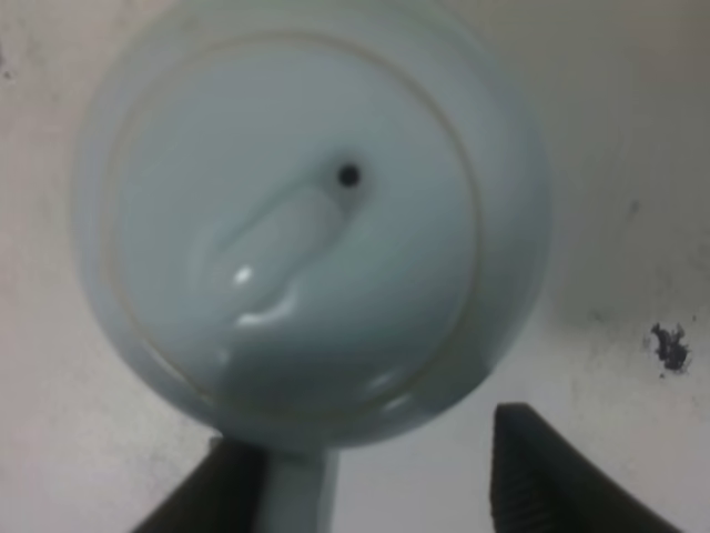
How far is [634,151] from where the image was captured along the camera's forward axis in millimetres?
152

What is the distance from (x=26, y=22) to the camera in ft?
0.53

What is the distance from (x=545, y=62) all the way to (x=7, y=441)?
0.546 feet

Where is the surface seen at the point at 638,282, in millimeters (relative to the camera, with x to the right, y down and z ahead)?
(65, 3, 157)

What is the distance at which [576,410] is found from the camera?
0.540 feet

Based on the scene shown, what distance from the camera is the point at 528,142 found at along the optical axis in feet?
0.50

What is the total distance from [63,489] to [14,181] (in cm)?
8.2

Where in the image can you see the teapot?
[300, 212]

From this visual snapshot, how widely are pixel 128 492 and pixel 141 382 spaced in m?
0.03

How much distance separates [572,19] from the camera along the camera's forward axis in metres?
0.15

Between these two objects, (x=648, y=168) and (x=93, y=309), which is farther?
(x=93, y=309)

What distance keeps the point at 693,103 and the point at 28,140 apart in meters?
0.15

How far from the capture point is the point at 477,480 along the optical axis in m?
0.17

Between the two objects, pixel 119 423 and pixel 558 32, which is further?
pixel 119 423

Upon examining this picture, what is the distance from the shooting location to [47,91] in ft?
0.54

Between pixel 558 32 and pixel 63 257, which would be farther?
pixel 63 257

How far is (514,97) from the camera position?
15.2 centimetres

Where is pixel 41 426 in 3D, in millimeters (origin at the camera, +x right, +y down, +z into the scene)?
(-84, 42, 181)
